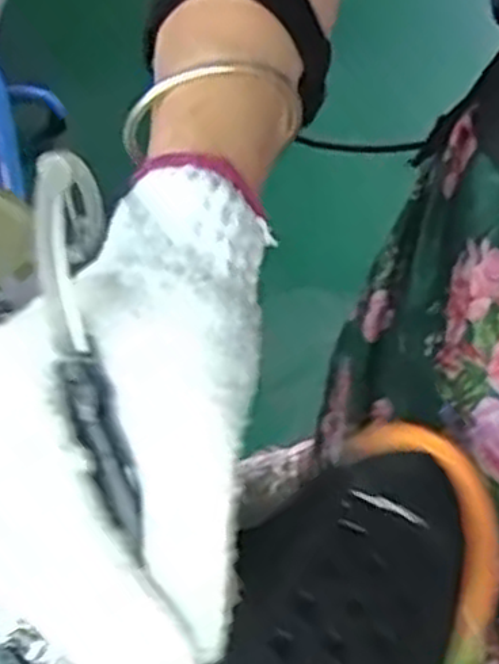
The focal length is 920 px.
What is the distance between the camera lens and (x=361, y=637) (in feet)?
1.03

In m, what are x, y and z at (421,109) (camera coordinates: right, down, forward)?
(0.113, -0.142, 0.631)

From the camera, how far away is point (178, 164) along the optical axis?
11.44 inches

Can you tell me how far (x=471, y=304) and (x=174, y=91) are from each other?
0.502 ft

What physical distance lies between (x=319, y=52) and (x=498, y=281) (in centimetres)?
11.6

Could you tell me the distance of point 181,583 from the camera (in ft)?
0.78

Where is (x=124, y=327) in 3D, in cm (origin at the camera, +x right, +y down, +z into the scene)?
(-3.3, 0.0, 24.7)

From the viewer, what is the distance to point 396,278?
56.2 cm

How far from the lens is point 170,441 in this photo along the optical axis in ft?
0.80

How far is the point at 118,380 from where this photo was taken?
0.24m

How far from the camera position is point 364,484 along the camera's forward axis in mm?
346

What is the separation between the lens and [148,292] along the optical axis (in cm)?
25.7

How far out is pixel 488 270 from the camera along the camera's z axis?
0.39 metres

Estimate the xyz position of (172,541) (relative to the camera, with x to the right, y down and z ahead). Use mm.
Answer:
(-20, 56, 239)
